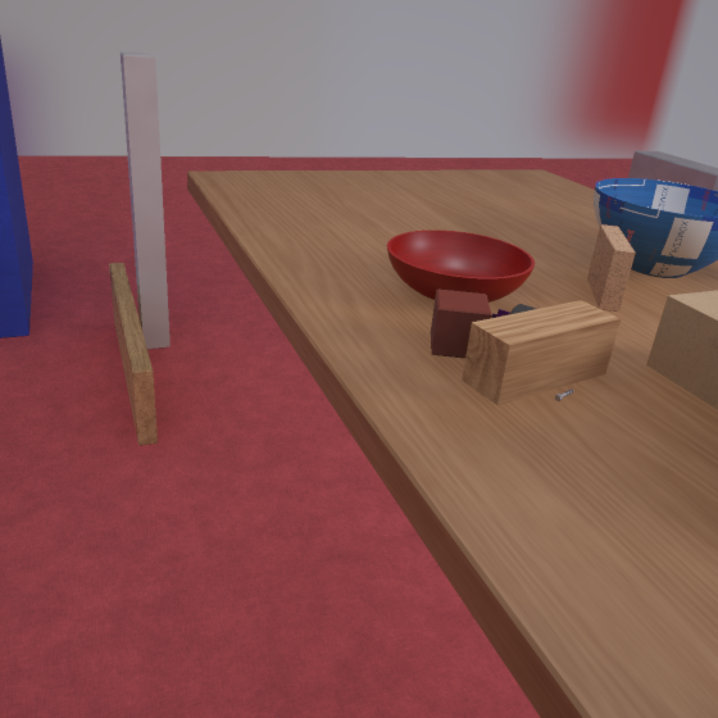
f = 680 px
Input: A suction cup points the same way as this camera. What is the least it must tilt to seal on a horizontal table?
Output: 63 deg
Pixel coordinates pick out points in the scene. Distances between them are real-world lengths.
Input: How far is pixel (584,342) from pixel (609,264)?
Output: 17.2 centimetres
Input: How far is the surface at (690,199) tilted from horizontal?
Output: 79 deg
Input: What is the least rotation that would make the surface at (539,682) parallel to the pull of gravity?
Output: 0 deg
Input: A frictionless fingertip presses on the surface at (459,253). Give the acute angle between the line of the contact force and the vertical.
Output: 54 deg
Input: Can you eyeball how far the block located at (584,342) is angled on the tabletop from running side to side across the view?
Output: 32 deg
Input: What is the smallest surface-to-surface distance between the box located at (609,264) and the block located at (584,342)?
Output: 11.6 centimetres
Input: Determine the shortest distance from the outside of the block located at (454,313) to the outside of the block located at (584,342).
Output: 1.8 centimetres
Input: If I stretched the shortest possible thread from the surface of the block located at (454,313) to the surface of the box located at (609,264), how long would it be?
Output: 15.5 centimetres
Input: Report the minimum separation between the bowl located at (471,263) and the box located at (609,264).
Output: 6.9 centimetres
